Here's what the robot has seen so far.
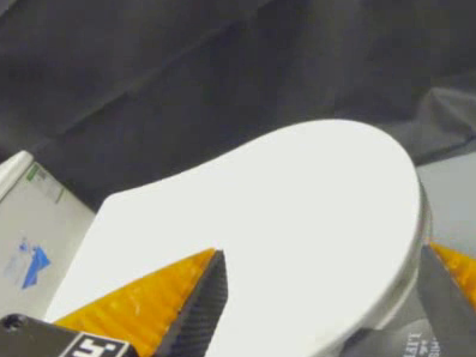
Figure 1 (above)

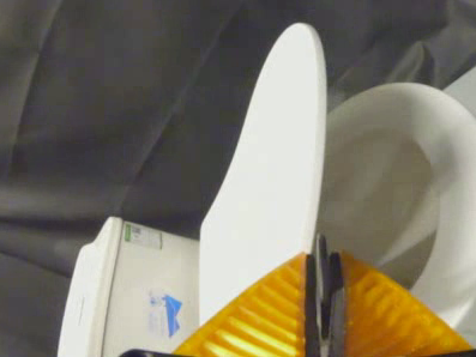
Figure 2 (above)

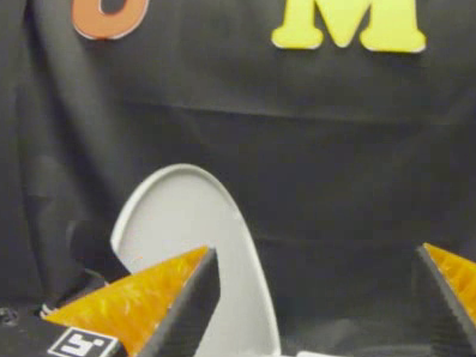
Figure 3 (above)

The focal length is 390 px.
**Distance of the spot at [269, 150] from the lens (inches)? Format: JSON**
{"answer_in": 41.8}

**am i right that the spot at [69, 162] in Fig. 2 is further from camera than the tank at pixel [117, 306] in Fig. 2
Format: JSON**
{"answer": true}

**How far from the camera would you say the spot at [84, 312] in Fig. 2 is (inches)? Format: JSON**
{"answer_in": 21.1}

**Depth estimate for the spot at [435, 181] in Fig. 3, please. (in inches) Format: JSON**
{"answer_in": 37.8}

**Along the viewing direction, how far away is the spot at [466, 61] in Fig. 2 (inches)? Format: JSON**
{"answer_in": 34.4}

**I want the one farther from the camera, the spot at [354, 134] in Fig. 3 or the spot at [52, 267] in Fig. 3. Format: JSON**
{"answer": "spot at [52, 267] in Fig. 3"}

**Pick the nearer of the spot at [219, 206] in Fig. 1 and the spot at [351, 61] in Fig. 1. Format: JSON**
{"answer": "spot at [219, 206] in Fig. 1"}

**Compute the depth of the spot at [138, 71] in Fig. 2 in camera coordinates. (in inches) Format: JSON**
{"answer_in": 37.6}

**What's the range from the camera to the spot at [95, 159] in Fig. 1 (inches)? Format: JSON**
{"answer_in": 46.2}

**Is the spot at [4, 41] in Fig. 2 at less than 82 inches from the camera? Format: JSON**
{"answer": true}

